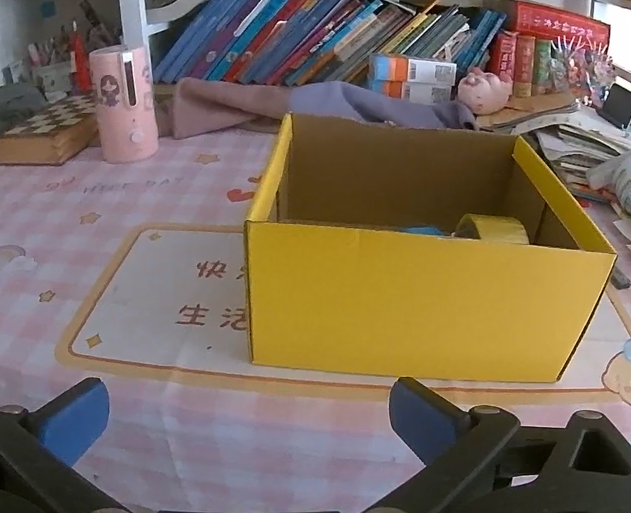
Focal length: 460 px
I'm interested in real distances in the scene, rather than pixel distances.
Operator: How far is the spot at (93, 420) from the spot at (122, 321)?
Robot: 28.5 cm
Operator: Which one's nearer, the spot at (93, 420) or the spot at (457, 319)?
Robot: the spot at (93, 420)
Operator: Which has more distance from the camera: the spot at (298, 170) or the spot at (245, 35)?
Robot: the spot at (245, 35)
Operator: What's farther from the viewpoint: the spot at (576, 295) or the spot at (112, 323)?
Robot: the spot at (112, 323)
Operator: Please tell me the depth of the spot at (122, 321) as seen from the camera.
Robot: 36.7 cm
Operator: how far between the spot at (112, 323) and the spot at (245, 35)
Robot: 64.7 cm
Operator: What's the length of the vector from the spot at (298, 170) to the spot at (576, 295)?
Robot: 29.9 cm
